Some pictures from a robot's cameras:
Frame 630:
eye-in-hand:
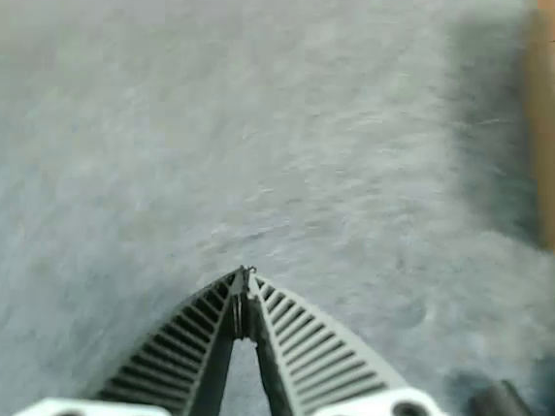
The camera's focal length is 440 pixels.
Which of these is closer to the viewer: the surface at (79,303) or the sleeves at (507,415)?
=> the sleeves at (507,415)
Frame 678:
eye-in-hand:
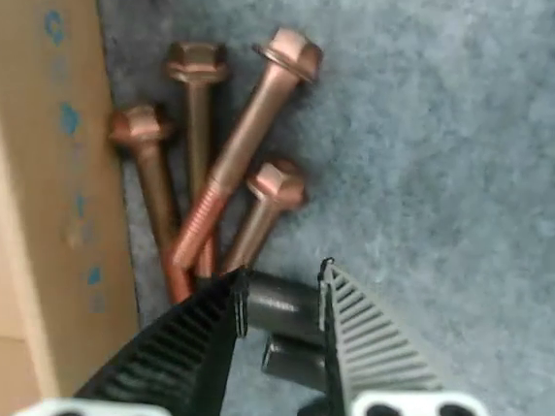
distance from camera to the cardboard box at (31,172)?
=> 0.099 meters
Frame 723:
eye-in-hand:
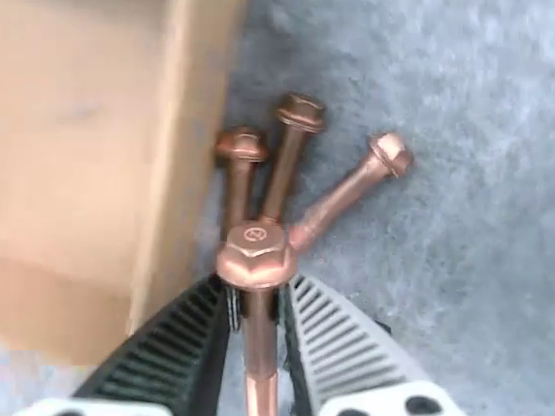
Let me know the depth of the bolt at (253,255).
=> 0.116 meters
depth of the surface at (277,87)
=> 0.162 meters
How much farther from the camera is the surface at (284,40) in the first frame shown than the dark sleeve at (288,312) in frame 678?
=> 0.186 meters
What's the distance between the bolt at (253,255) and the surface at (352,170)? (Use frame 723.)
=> 0.064 meters
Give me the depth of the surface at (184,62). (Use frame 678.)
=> 0.118 meters
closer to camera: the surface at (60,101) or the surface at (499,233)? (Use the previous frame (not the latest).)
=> the surface at (60,101)
